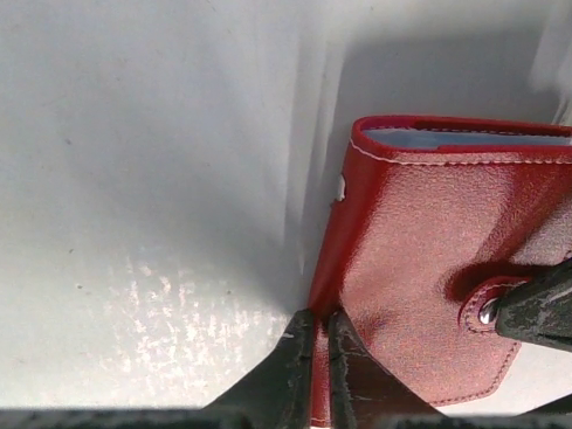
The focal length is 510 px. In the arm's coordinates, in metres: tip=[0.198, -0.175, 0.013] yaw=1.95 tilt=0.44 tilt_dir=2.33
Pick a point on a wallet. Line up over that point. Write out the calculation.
Wallet: at (471, 203)
Spot straight below the gripper: (313, 305)
Error right in the image ≈ 0.036 m
Error up in the image ≈ 0.039 m
Image right, in the arm's axes = (cos(yaw), sin(yaw)) = (cos(1.95), sin(1.95)) = (-0.370, 0.929)
Image up, in the arm's axes = (-sin(yaw), cos(yaw)) = (-0.929, -0.370)
Move = error right * image right + error up * image up = 0.036 * (-0.370, 0.929) + 0.039 * (-0.929, -0.370) = (-0.050, 0.019) m
Target = tip + move = (0.198, -0.175) + (-0.050, 0.019) = (0.148, -0.156) m
Length of the move = sqrt((-0.050)^2 + 0.019^2) = 0.053 m
Already lined up (within 0.02 m)? 0.053 >= 0.02, so no
